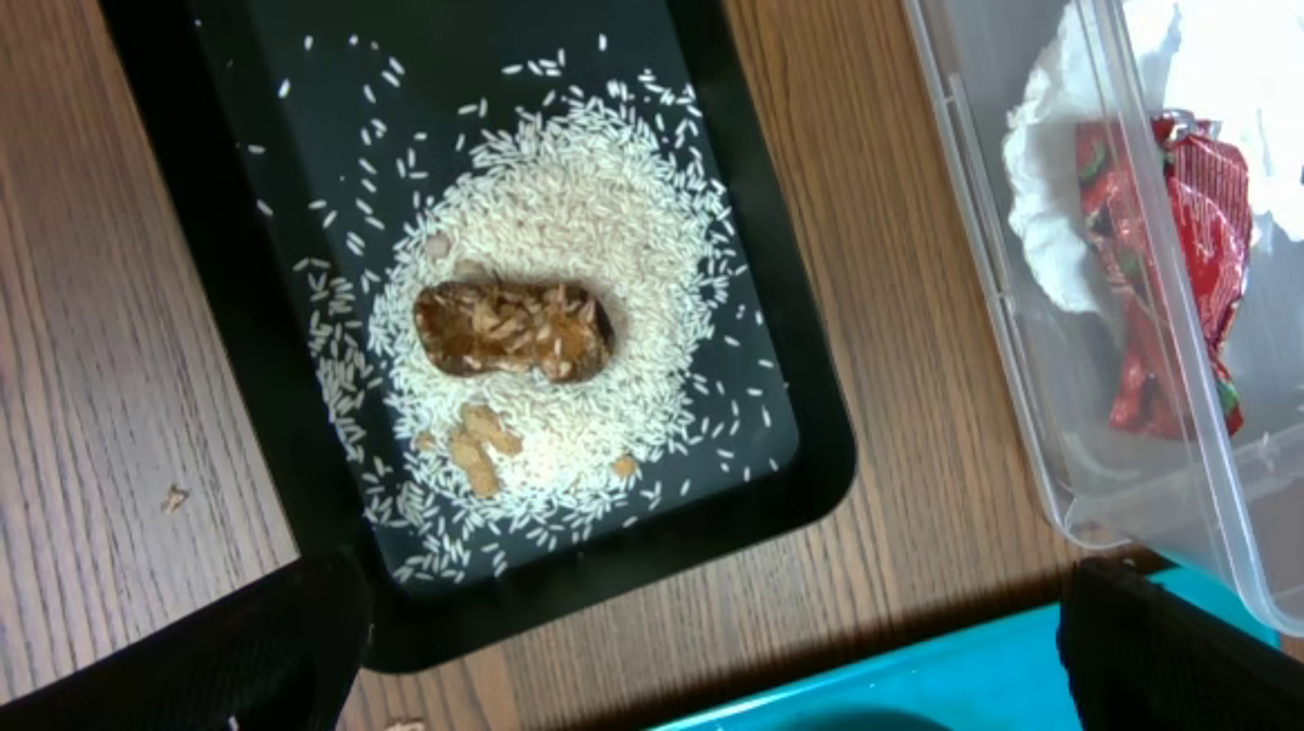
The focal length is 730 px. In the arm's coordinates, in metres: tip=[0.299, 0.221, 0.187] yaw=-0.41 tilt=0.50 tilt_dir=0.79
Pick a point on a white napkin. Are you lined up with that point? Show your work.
White napkin: at (1289, 68)
Going straight down, the gripper lands at: (616, 419)
Gap right in the image ~ 0.271 m
Gap up in the image ~ 0.147 m
Image right, in the arm's axes = (cos(yaw), sin(yaw)) = (cos(-0.41), sin(-0.41)) = (0.917, -0.399)
Image up, in the arm's axes = (-sin(yaw), cos(yaw)) = (0.399, 0.917)
Move = gap right * image right + gap up * image up = 0.271 * (0.917, -0.399) + 0.147 * (0.399, 0.917) = (0.307, 0.027) m
New position = tip + move = (0.299, 0.221) + (0.307, 0.027) = (0.606, 0.248) m
Distance to move = sqrt(0.307**2 + 0.027**2) = 0.308 m
Lined up (within 0.02 m)? 0.308 >= 0.02, so no
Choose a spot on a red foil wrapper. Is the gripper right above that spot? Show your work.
Red foil wrapper: at (1204, 168)
Going straight down, the gripper lands at: (616, 419)
Gap right in the image ~ 0.205 m
Gap up in the image ~ 0.096 m
Image right, in the arm's axes = (cos(yaw), sin(yaw)) = (cos(-0.41), sin(-0.41)) = (0.917, -0.399)
Image up, in the arm's axes = (-sin(yaw), cos(yaw)) = (0.399, 0.917)
Move = gap right * image right + gap up * image up = 0.205 * (0.917, -0.399) + 0.096 * (0.399, 0.917) = (0.226, 0.006) m
New position = tip + move = (0.299, 0.221) + (0.226, 0.006) = (0.525, 0.227) m
Distance to move = sqrt(0.226**2 + 0.006**2) = 0.226 m
Lined up (within 0.02 m)? 0.226 >= 0.02, so no
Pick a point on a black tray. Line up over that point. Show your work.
Black tray: at (435, 622)
Going straight down, the gripper lands at: (616, 419)
Gap right in the image ~ -0.066 m
Gap up in the image ~ -0.074 m
Image right, in the arm's axes = (cos(yaw), sin(yaw)) = (cos(-0.41), sin(-0.41)) = (0.917, -0.399)
Image up, in the arm's axes = (-sin(yaw), cos(yaw)) = (0.399, 0.917)
Move = gap right * image right + gap up * image up = -0.066 * (0.917, -0.399) + (-0.074) * (0.399, 0.917) = (-0.090, -0.042) m
New position = tip + move = (0.299, 0.221) + (-0.090, -0.042) = (0.209, 0.179) m
Distance to move = sqrt((-0.090)**2 + (-0.042)**2) = 0.099 m
Lined up before moving (within 0.02 m)? 0.099 >= 0.02, so no
